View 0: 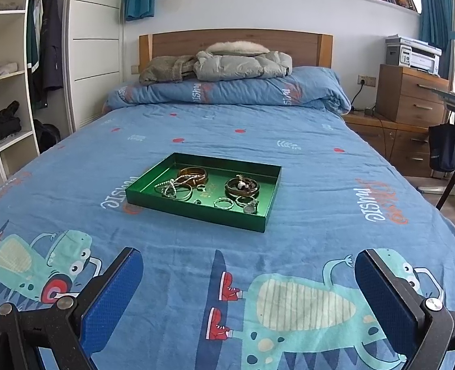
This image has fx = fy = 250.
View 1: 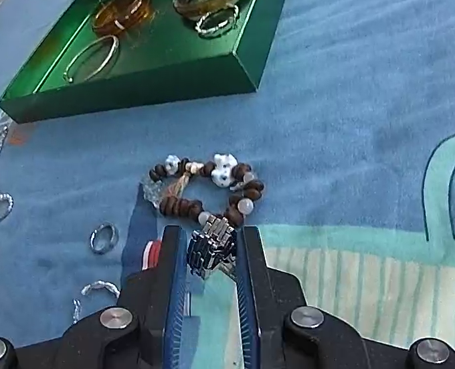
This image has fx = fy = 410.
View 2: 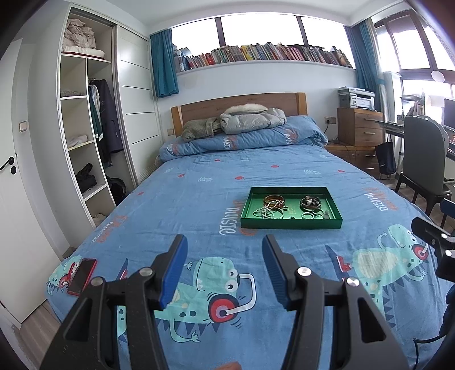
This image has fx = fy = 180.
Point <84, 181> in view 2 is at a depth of 1.002 meters.
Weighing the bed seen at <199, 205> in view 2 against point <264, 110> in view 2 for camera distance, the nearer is the bed seen at <199, 205> in view 2.
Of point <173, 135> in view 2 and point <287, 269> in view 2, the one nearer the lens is point <287, 269> in view 2.
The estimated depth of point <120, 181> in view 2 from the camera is 1.504 meters.
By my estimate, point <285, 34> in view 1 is 0.278 meters from the camera.
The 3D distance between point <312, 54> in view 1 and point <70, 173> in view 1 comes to 0.204 meters.
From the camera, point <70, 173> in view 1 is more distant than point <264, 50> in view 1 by 0.043 meters.
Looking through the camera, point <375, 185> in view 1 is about 0.188 meters away.
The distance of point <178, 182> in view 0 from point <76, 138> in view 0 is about 0.736 meters.
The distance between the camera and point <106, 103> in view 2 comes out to 1.117 meters.
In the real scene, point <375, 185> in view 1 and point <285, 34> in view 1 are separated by 0.142 meters, point to point.
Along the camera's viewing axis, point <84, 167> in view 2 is 1.115 meters out.
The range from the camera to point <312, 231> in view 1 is 0.193 meters.
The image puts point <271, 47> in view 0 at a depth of 1.679 meters.
